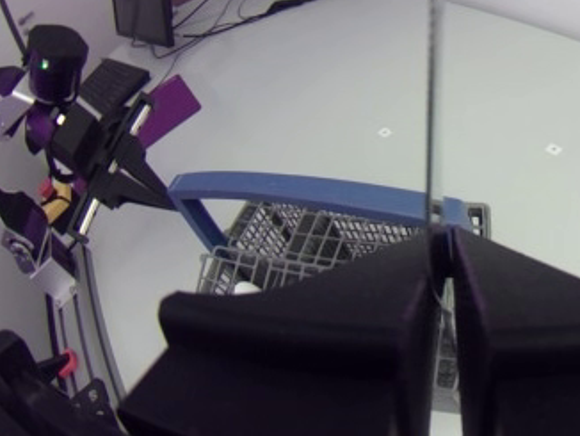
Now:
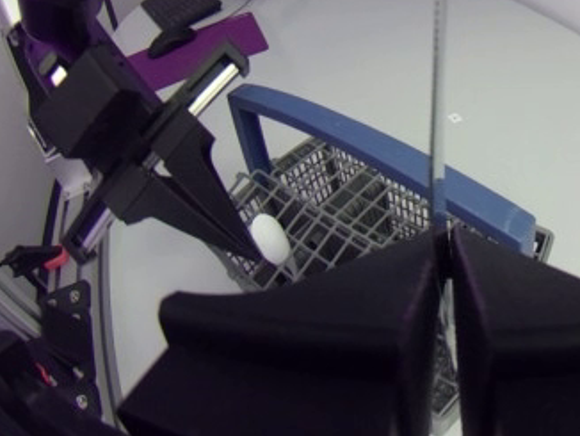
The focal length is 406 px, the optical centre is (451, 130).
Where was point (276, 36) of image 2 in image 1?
[208, 90]
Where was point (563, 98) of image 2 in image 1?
[486, 84]
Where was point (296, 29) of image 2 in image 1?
[224, 80]
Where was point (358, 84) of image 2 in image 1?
[291, 121]
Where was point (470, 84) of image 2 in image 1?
[395, 93]
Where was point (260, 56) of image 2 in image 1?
[196, 116]
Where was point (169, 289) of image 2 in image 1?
hidden
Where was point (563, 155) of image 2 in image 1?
[495, 141]
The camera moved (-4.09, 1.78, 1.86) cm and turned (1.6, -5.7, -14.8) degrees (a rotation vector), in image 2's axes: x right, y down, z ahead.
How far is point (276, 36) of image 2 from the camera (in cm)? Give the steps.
In image 1: (208, 90)
Lens distortion: too large to triangulate
Depth: about 76.6 cm
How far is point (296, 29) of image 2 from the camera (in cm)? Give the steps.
In image 1: (224, 80)
Lens distortion: too large to triangulate
Depth: about 79.2 cm
